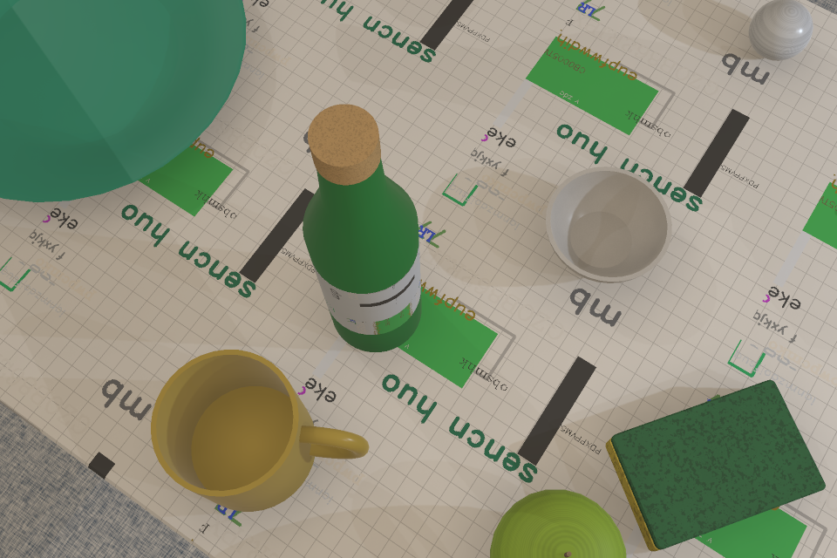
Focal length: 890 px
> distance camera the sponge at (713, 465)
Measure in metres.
roughly 0.527 meters
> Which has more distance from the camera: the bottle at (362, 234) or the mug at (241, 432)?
the mug
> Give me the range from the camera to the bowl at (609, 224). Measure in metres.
roughly 0.605 meters
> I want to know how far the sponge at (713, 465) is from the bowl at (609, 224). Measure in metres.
roughly 0.173 meters
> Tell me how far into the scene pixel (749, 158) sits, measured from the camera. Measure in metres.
roughly 0.626 meters
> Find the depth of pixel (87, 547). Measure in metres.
roughly 1.271 meters
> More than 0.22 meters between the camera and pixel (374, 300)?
yes
